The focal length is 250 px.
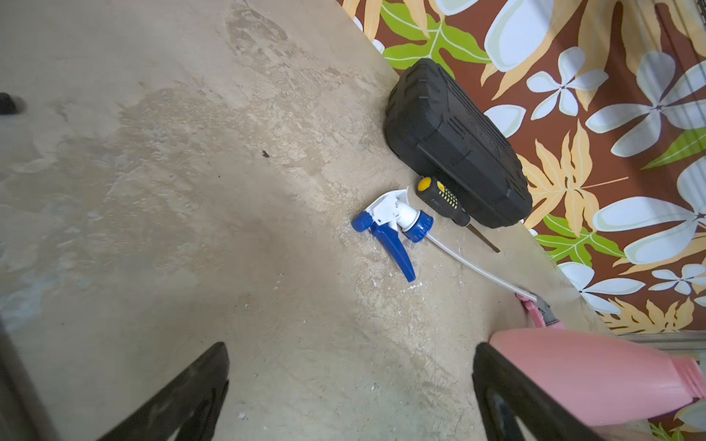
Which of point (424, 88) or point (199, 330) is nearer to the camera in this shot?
point (199, 330)

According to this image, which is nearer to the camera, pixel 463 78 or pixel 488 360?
pixel 488 360

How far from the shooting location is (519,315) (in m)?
0.360

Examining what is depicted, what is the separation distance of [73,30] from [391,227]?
252mm

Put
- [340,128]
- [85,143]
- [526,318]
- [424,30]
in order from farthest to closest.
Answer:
[424,30] > [526,318] > [340,128] > [85,143]

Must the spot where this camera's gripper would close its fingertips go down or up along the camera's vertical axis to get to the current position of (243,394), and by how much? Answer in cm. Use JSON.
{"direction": "down", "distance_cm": 4.0}

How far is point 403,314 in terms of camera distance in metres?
0.226

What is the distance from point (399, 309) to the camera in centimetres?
22.5

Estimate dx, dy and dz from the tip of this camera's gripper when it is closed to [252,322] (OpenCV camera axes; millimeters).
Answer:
(-61, 9, 55)

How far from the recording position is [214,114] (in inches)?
7.28

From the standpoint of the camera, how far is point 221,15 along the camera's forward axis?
22.4 centimetres

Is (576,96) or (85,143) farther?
(576,96)

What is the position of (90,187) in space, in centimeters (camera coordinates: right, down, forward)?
(-13.6, -1.5, 12.8)

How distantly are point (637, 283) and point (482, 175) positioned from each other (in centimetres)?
59.1

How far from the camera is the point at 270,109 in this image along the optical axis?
219 millimetres

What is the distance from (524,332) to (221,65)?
0.387m

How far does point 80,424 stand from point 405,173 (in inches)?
12.09

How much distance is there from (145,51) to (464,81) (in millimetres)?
436

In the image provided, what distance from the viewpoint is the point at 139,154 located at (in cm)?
14.6

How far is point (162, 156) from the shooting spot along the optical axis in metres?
0.153

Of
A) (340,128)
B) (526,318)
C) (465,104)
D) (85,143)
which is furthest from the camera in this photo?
(526,318)

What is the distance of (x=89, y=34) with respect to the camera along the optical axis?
0.505ft

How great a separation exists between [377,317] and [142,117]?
0.696ft

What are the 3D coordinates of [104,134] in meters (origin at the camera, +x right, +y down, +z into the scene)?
(-0.140, -0.044, 0.140)

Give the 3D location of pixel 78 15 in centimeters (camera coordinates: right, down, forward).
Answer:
(-17.0, -11.8, 15.4)

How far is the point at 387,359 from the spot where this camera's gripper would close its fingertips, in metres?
0.121

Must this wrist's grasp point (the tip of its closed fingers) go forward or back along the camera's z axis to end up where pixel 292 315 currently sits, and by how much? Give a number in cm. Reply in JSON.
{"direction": "forward", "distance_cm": 7.1}
